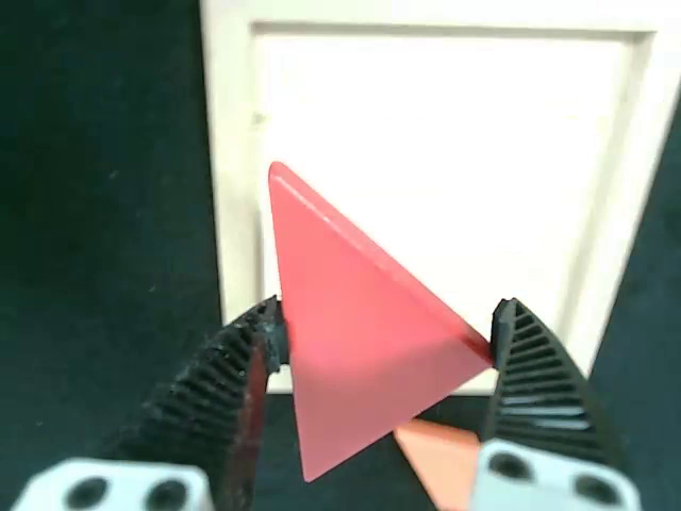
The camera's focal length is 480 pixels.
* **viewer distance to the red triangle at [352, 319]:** 0.12 metres
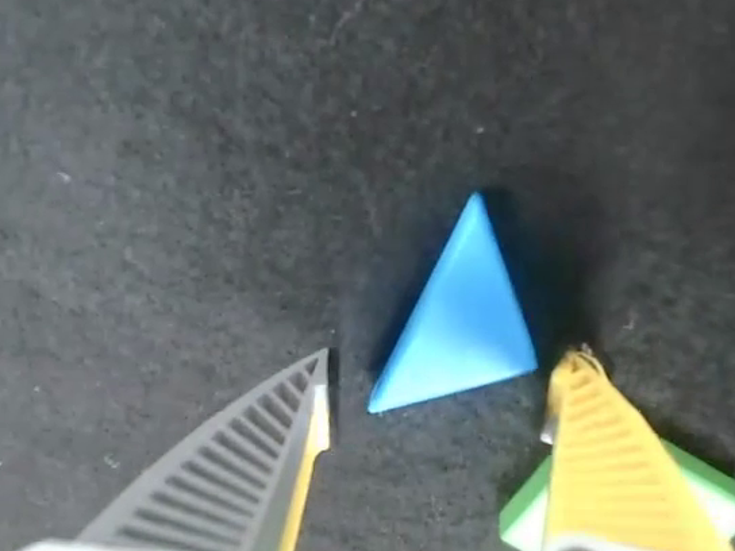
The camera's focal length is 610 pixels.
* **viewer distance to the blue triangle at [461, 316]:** 0.11 metres
